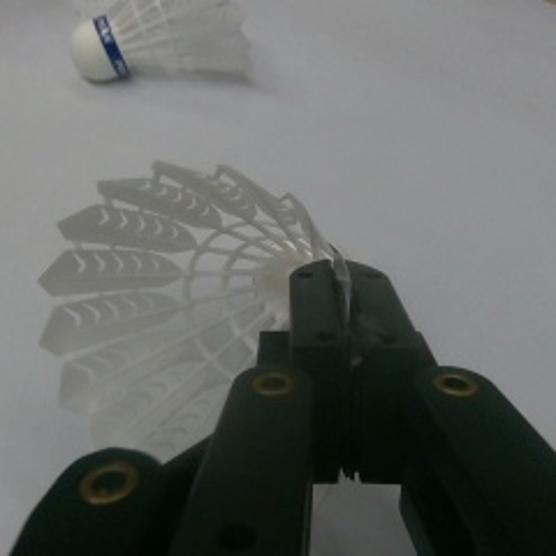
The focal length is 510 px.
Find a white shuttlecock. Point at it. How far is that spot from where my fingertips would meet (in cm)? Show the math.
Where the fingertips would meet: pixel (324, 306), depth ~ 11.2 cm
White shuttlecock: pixel (163, 35), depth ~ 22.3 cm
Ahead = object depth - fingertip depth = 22.3 - 11.2 = 11.1 cm
Right of the fingertips ~ -6.3 cm
Down from the fingertips ~ -11.4 cm
Distance = sqrt(ahead**2 + right**2 + down**2) = sqrt(11.1**2 + (-6.3)**2 + (-11.4)**2) = 17.1 cm
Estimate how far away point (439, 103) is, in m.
0.259
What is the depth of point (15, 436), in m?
0.138
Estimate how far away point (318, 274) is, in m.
0.114
